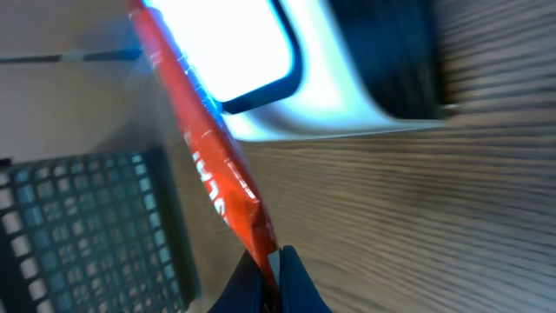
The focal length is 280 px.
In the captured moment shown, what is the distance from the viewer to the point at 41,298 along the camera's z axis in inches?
16.46

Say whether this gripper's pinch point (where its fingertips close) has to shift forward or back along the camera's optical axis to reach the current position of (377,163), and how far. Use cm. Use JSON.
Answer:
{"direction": "forward", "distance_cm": 4.7}

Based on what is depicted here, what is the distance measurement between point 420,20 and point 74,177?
52.4 cm

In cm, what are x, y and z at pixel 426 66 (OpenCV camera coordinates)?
(5.6, -3.3, 10.4)

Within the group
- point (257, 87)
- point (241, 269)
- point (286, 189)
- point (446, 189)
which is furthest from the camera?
point (286, 189)

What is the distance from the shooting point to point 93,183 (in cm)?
46.4

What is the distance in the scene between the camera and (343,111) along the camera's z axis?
0.264 ft

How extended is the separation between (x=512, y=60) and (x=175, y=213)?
55.8 centimetres

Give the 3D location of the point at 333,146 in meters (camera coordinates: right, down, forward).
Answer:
(0.034, -0.005, 0.164)

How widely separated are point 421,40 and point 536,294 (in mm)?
100

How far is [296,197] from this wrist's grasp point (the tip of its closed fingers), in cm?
11.3

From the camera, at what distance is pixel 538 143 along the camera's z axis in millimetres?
89

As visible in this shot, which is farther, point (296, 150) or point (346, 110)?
point (296, 150)

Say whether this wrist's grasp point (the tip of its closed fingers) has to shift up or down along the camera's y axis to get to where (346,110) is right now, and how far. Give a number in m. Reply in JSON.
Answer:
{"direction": "up", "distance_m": 0.047}

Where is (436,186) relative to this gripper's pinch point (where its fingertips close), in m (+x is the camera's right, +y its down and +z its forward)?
(0.069, -0.022, 0.025)

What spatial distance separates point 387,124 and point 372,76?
1.8 cm

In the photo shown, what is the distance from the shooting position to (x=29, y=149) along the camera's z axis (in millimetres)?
626

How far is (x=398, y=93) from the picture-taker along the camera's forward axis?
89 millimetres

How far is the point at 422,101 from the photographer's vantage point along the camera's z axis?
0.10 metres

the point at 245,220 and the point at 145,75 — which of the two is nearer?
the point at 245,220

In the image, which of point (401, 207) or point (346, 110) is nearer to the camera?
point (346, 110)

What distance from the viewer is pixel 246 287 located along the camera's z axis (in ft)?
0.21

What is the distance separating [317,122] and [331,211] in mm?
102

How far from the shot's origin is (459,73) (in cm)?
10.3

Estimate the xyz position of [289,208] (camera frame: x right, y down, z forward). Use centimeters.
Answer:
(1.1, 4.1, 21.7)

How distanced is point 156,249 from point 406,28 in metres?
0.55

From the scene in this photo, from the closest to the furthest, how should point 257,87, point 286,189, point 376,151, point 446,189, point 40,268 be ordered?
point 257,87 < point 446,189 < point 376,151 < point 286,189 < point 40,268
